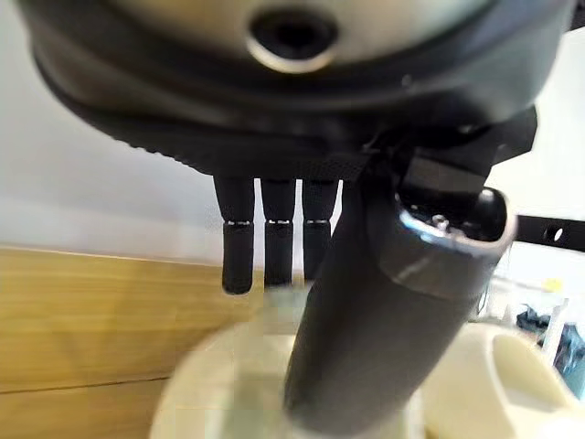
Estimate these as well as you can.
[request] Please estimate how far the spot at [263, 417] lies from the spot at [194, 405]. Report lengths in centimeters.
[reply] Approximately 3.6cm.
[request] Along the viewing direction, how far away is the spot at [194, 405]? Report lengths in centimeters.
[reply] Approximately 14.2cm.
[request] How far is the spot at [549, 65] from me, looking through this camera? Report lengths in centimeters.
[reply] Approximately 5.2cm.
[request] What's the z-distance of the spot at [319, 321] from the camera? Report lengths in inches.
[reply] Approximately 3.0in.
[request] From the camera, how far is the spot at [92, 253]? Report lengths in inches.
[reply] Approximately 8.2in.
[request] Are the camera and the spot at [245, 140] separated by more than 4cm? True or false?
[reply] True.
